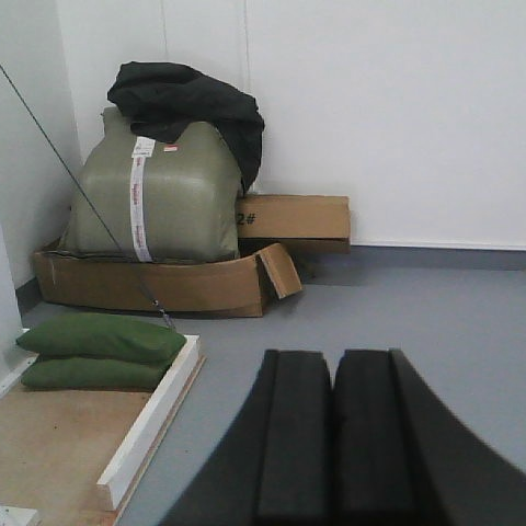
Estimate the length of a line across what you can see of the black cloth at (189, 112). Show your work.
True size ≈ 59.6 cm
Opposite edges: (117, 75), (261, 150)
Apparent size = √((261 − 117)² + (150 − 75)²) = 162 px
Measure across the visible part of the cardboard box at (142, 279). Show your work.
True size ≈ 97.4 cm
Opposite edges: (38, 279), (299, 279)
Apparent size = 299 − 38 = 261 px
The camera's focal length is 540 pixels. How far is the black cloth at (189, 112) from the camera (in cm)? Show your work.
Depth = focal length × true size ÷ apparent size = 540 × 59.6 ÷ 162 = 198.7 cm
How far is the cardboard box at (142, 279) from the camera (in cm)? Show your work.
Depth = focal length × true size ÷ apparent size = 540 × 97.4 ÷ 261 = 201.5 cm
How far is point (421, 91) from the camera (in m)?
2.224
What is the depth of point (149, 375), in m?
1.550
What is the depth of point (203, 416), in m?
1.493
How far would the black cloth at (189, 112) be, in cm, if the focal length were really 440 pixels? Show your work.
Depth = focal length × true size ÷ apparent size = 440 × 59.6 ÷ 162 = 161.9 cm
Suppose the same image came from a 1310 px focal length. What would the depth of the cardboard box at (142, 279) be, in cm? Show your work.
Depth = focal length × true size ÷ apparent size = 1310 × 97.4 ÷ 261 = 488.9 cm
